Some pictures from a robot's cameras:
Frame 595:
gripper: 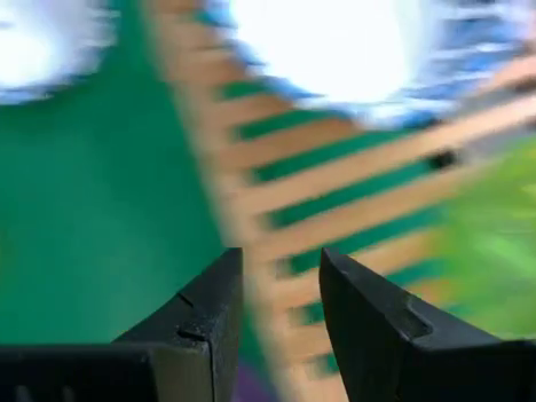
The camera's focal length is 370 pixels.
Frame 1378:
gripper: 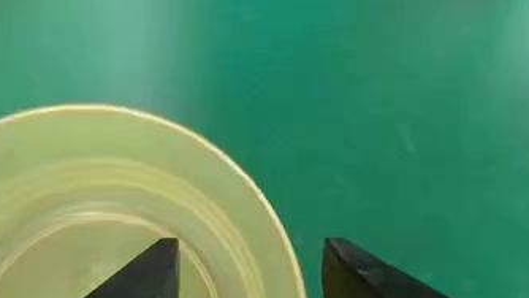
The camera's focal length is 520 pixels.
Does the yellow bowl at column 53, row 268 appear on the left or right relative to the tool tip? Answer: left
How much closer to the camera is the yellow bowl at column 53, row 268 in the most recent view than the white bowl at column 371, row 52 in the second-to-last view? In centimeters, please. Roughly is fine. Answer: 6 cm
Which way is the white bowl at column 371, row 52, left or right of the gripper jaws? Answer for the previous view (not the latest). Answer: right
